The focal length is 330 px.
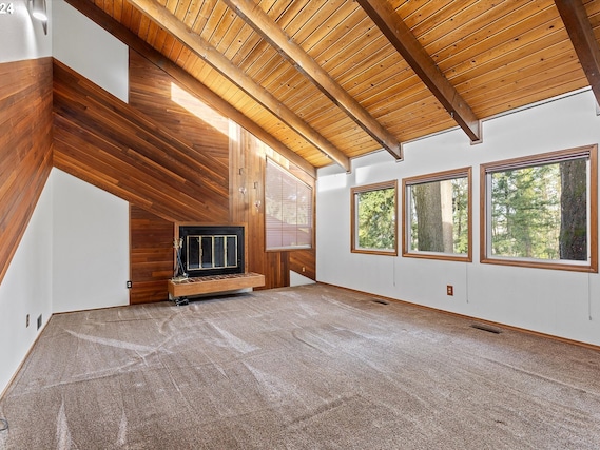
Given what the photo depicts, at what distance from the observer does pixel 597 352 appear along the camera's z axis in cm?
295

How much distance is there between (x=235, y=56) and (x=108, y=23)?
80.4 inches

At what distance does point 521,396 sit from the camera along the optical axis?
85.9 inches

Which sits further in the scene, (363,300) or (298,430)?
(363,300)

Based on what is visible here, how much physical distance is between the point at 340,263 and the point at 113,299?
3791 mm

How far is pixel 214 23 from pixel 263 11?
85 centimetres

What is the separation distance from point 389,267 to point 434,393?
3064mm

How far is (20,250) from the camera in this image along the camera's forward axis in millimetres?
2851

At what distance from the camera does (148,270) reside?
502cm

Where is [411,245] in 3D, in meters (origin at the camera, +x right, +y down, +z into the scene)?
(1.71, 0.31, 4.99)

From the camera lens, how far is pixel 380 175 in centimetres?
541

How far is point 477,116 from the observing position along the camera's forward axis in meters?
3.98

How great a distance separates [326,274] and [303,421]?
4678mm

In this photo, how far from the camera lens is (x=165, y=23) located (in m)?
4.04

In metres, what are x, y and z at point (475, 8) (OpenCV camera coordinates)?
(1.52, -1.87, 2.81)

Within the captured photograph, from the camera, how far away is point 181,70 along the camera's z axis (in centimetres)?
533

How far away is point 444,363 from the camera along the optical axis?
2732 millimetres

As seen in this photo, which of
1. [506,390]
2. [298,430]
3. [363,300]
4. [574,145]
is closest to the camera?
[298,430]

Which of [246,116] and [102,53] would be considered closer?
[102,53]

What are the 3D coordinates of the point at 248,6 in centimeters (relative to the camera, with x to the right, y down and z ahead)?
(-54, -230, 345)

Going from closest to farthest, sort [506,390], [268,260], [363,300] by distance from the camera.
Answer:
[506,390] < [363,300] < [268,260]

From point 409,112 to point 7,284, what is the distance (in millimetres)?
4493

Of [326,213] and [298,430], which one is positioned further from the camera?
[326,213]
